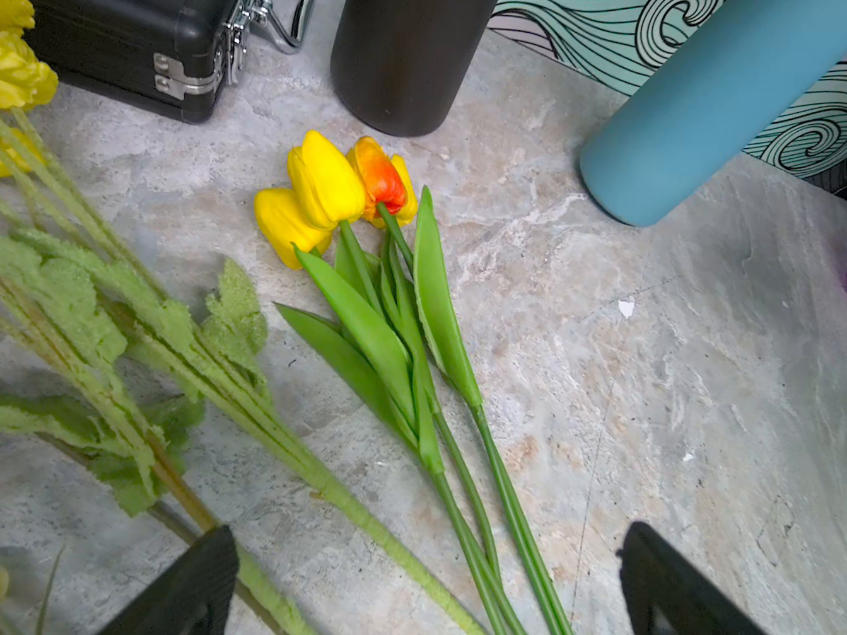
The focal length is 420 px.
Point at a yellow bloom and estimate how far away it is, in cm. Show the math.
Location: (328, 185)
Edges: (294, 191), (352, 167)
Size in the image = √((352 − 294)² + (191 − 167)²) = 63 px
Real size ≈ 3.1 cm
Depth = focal length × real size / size in the image = 420 × 3.1 / 63 = 20.7 cm
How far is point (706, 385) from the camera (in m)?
0.355
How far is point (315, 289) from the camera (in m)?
0.255
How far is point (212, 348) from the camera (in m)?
0.197
